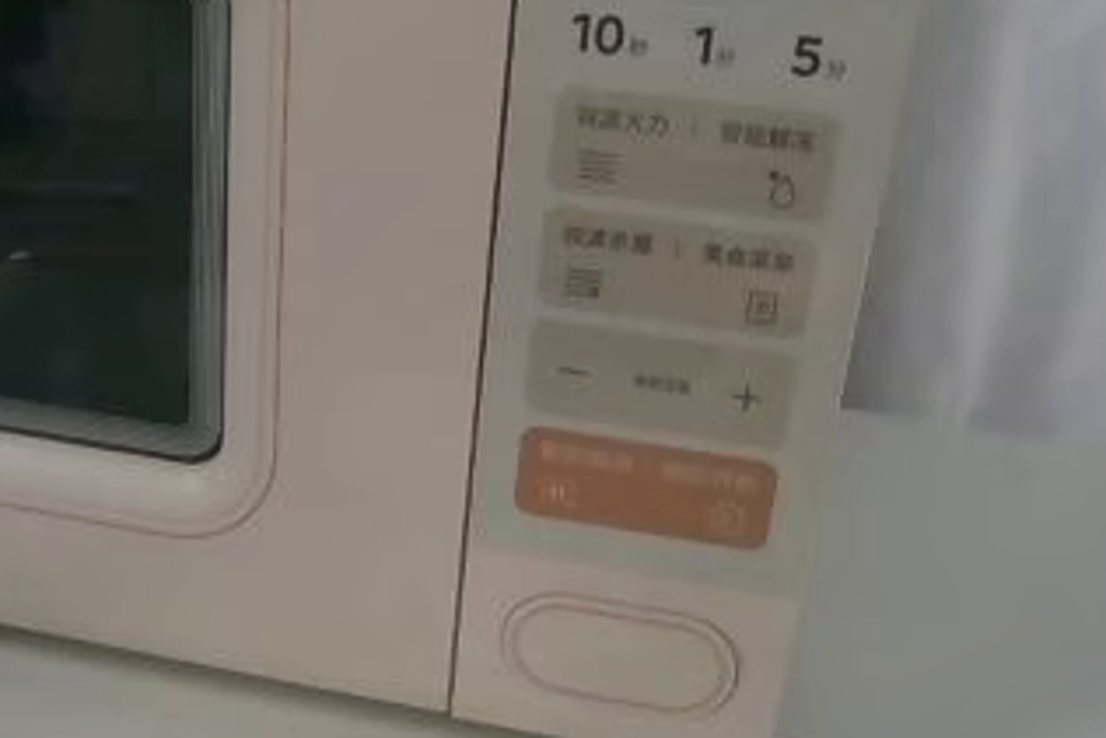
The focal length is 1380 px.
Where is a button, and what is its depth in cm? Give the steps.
Location: (621, 375)
Edge pixels: (530, 363), (790, 403)
Apparent span = sqrt((790 - 530)**2 + (403 - 363)**2) = 263 px
True span ~ 5.8 cm
Distance = focal length * true span / apparent span = 1380 * 5.8 / 263 = 30.4 cm
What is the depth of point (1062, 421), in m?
0.65
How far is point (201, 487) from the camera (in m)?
0.35
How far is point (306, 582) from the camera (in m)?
0.35
